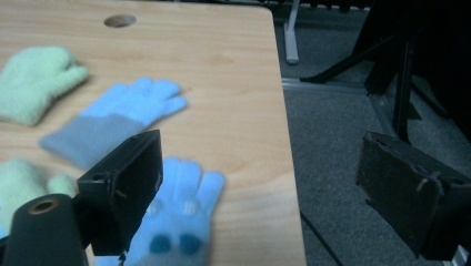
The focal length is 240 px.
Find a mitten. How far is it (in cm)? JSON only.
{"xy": [131, 105], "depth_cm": 24.1}
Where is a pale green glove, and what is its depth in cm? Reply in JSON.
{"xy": [41, 74], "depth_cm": 25.6}
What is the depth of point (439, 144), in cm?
107.2
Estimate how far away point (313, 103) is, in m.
1.208
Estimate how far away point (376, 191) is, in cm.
8.0
